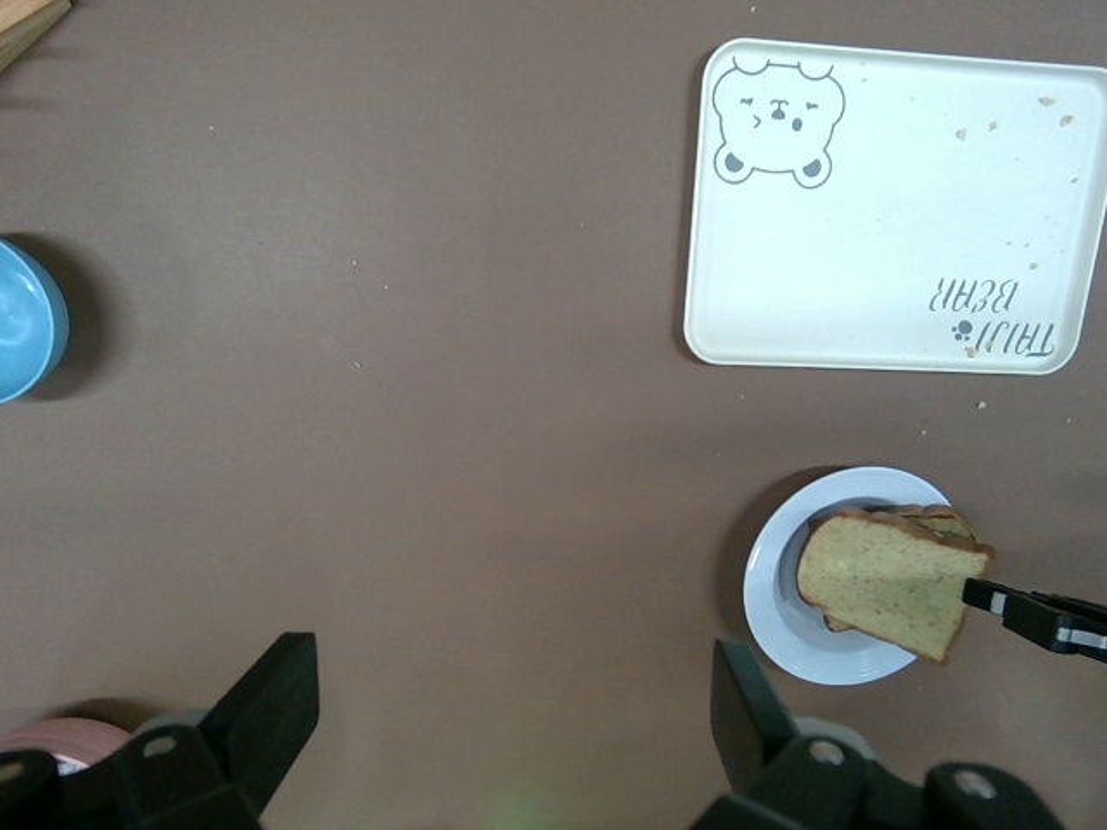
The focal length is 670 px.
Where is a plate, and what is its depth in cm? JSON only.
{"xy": [789, 630], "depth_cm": 64.4}
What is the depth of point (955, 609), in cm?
57.7
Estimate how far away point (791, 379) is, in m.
0.615
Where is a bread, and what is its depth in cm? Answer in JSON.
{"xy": [877, 571], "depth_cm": 59.4}
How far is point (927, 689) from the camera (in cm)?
69.6
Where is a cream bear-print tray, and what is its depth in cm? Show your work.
Location: (896, 215)
Endpoints: (887, 368), (911, 54)
Size in pixels = √((911 − 887)² + (368 − 54)²) = 315 px
Actual size ≈ 26.8 cm
Depth = focal length × actual size / size in pixels = 670 × 26.8 / 315 = 57.0 cm
